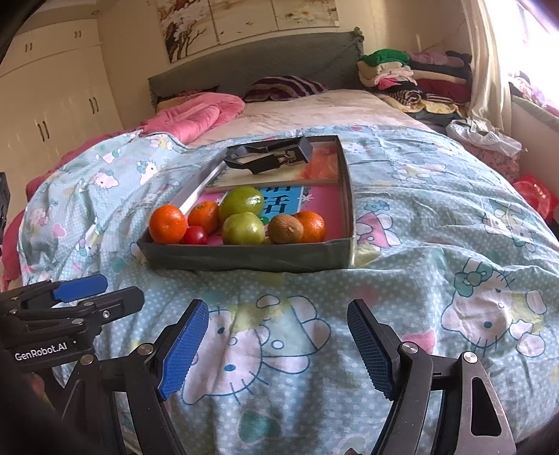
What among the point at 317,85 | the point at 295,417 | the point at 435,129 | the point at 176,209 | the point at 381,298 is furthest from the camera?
the point at 317,85

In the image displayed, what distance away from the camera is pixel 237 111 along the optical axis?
1.158 metres

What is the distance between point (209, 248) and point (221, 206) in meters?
0.065

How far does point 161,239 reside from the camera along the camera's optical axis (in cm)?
20.1

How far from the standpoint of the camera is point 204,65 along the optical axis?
5.644 ft

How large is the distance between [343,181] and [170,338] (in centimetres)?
26.7

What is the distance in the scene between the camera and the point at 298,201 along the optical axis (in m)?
0.276

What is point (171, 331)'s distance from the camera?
0.081m

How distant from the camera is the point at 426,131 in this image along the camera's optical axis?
0.471 m

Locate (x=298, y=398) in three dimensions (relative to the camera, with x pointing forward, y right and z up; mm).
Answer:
(112, 12, -108)

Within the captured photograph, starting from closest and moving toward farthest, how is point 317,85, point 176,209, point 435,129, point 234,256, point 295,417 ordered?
point 295,417, point 234,256, point 176,209, point 435,129, point 317,85

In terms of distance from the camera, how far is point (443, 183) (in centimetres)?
25.5

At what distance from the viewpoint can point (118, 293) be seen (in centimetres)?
12.1

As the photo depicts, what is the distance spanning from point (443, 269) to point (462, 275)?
25 millimetres

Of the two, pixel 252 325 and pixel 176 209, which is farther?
pixel 176 209

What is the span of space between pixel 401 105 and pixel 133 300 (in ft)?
5.569

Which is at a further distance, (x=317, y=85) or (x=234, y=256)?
(x=317, y=85)

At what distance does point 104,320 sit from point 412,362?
0.165 m

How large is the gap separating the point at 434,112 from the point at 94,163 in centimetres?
184.6

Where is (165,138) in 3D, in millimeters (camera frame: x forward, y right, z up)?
(605, -353, 283)

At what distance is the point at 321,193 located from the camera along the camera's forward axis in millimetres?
285

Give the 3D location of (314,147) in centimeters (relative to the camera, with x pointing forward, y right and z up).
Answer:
(39.6, 6.4, 14.7)

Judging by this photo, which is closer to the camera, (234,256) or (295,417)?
(295,417)
